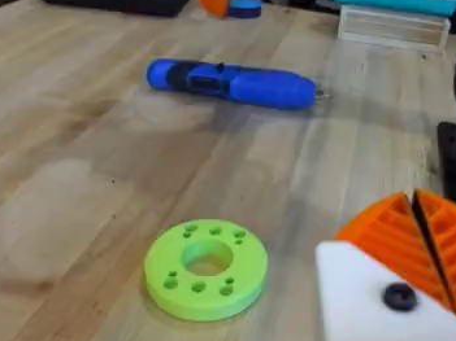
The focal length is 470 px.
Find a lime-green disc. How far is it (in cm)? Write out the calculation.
Pixel: (205, 262)
Opposite edges: (144, 270), (266, 270)
Size in the image = 266 - 144 = 122 px
Actual size ~ 8.6 cm
Depth = focal length * actual size / size in the image = 470 * 8.6 / 122 = 33.1 cm
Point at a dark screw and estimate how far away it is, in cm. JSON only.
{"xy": [399, 294], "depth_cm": 11.6}
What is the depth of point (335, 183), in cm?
47.3
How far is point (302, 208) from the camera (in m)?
0.436
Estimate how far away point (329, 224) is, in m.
0.420
